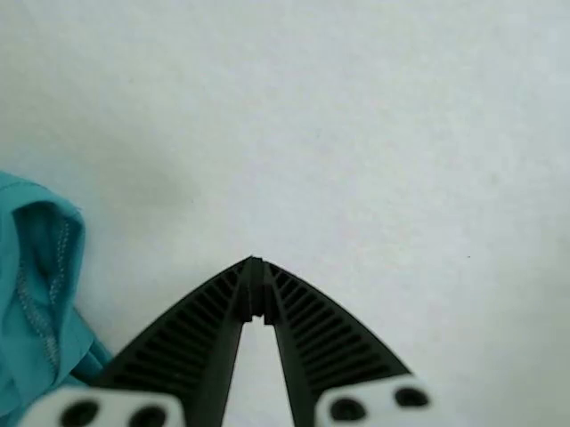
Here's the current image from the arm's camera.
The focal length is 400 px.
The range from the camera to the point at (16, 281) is 5.7 in.
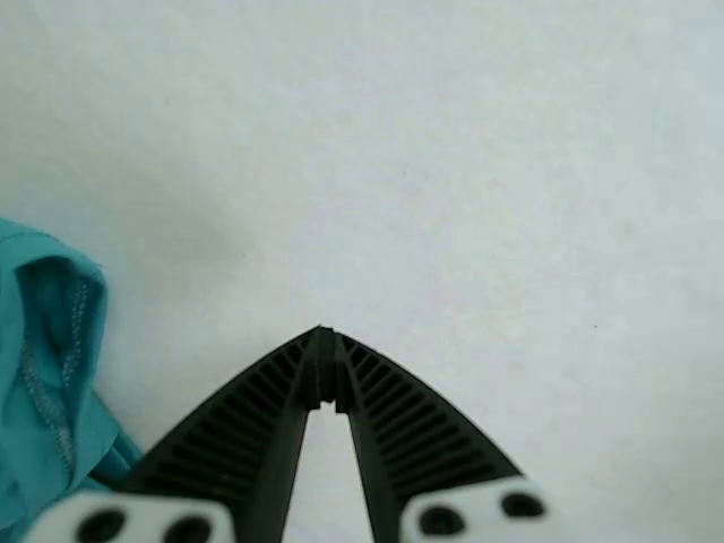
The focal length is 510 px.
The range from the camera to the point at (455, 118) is 5.8 in.
